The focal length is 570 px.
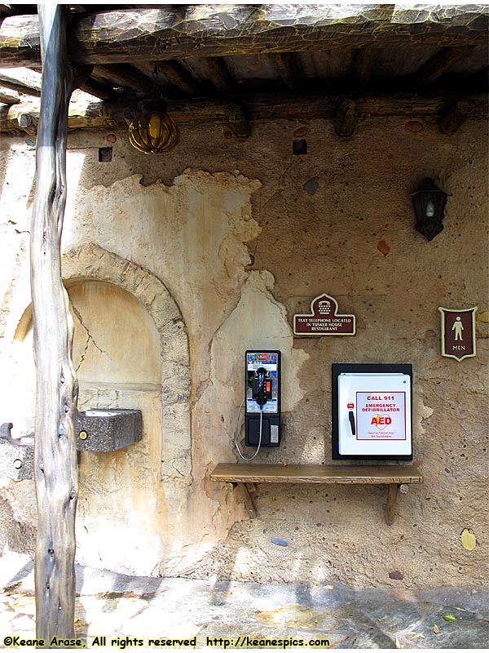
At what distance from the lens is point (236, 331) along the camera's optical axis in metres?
4.38

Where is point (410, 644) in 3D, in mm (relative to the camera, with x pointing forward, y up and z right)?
(3494, -1930, 1008)

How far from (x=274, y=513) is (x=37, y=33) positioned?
11.4 ft

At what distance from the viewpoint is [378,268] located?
4281mm

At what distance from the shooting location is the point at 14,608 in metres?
3.97

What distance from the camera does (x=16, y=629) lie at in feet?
12.1

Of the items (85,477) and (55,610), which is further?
(85,477)

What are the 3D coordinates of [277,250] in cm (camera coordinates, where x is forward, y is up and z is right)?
(437, 58, 25)

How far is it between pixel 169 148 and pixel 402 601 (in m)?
3.52

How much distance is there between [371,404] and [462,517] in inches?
40.7

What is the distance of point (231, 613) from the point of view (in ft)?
12.7

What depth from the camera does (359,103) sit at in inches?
164

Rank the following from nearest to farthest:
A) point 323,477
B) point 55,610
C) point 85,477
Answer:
point 55,610 → point 323,477 → point 85,477

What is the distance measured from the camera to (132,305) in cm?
464

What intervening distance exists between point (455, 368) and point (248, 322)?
156 centimetres

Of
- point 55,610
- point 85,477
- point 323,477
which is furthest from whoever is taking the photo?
point 85,477

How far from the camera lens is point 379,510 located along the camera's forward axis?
165 inches

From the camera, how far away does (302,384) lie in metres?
4.29

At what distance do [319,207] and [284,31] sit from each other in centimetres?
159

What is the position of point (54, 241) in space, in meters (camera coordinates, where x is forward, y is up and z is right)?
(3.04, 0.45, -1.01)

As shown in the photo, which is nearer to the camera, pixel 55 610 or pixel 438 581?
pixel 55 610

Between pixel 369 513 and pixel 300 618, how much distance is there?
34.8 inches
